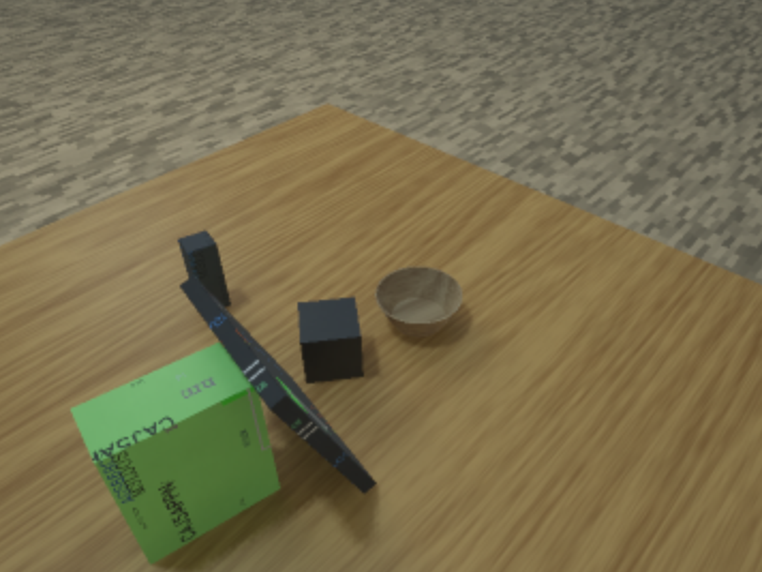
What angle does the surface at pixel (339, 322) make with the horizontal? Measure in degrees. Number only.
0
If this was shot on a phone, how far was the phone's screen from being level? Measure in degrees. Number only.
50
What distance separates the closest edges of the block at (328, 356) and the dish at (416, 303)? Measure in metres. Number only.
0.022
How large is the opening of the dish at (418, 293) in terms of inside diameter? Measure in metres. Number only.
0.078
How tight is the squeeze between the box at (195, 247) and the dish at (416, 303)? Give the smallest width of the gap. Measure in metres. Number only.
0.143
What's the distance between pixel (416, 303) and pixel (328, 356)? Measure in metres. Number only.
0.126
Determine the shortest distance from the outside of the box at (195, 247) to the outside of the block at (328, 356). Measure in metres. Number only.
0.092
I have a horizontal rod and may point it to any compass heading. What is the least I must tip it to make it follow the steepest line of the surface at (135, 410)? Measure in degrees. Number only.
0
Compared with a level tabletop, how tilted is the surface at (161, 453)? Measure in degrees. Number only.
90
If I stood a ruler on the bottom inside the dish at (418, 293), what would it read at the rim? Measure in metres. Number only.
0.028
